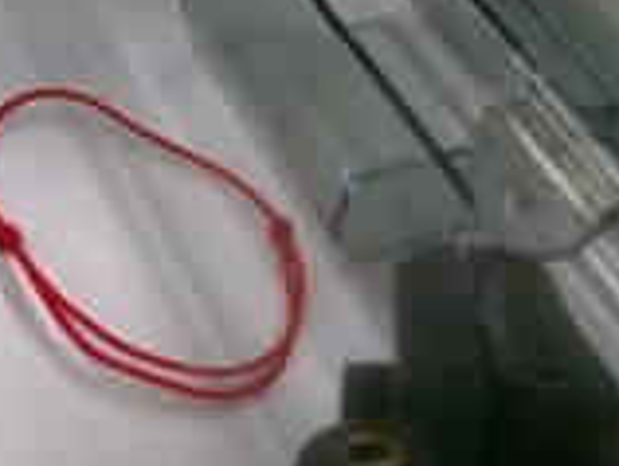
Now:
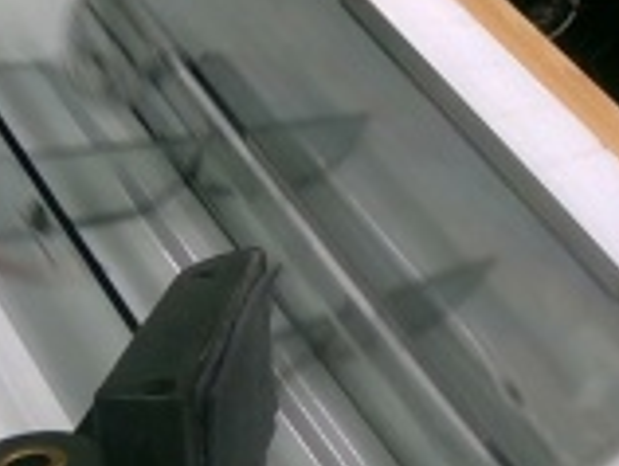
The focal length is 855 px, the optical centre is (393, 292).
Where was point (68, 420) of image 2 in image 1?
out of view
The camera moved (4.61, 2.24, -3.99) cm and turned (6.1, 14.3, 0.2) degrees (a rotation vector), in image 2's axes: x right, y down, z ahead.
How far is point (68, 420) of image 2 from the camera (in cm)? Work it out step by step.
Same point in image 1: out of view, so can't triangulate
Depth by eye ≈ 17.0 cm
